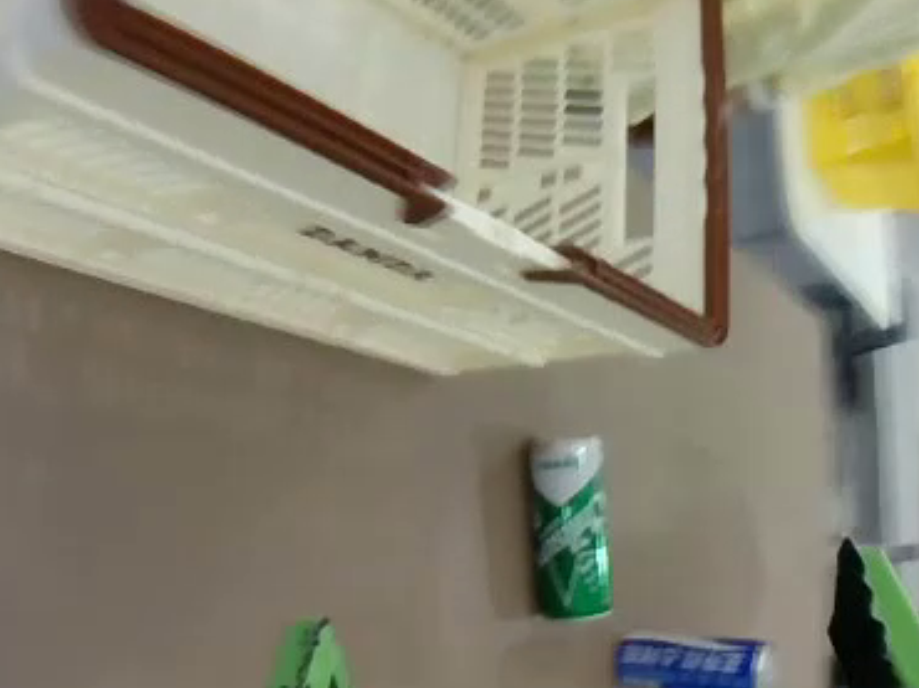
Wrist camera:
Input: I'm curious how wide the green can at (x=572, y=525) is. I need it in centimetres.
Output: roughly 5.6 cm
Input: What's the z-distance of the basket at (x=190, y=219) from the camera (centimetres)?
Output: 32.3 cm from the camera.
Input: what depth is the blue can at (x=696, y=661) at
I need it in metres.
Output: Its depth is about 0.696 m.
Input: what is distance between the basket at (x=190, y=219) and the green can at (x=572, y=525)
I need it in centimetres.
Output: I get 38.7 cm.
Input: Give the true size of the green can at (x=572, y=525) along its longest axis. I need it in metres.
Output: I'd put the green can at (x=572, y=525) at 0.130 m.
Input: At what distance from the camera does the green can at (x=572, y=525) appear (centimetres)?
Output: The green can at (x=572, y=525) sits about 63.6 cm away.
